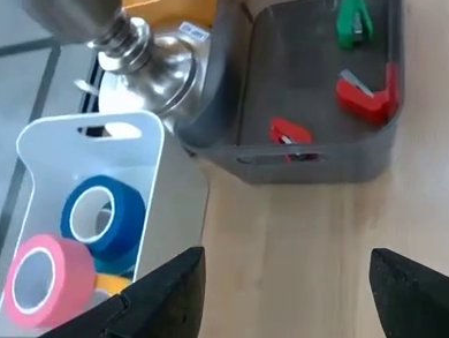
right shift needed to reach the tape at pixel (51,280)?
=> no
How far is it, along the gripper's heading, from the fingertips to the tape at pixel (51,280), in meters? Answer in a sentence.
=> Only counting the approach direction, the tape at pixel (51,280) is forward of the fingertip plane by 0.123 meters.
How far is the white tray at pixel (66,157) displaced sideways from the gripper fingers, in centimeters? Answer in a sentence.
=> Relative to the jaws, the side-to-side position of the white tray at pixel (66,157) is 17.2 centimeters to the left.
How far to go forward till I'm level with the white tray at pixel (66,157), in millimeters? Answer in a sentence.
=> The gripper's remaining advance to be level with the white tray at pixel (66,157) is 210 millimeters.
